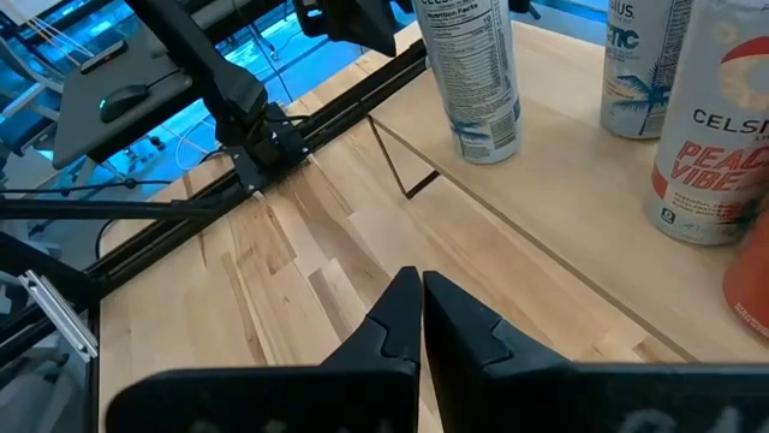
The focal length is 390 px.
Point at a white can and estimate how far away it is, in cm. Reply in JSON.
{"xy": [465, 24], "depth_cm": 23.6}
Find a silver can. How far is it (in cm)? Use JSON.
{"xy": [647, 22], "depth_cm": 22.3}
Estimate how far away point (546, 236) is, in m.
0.27
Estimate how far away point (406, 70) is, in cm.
71.0
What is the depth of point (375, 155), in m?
0.61
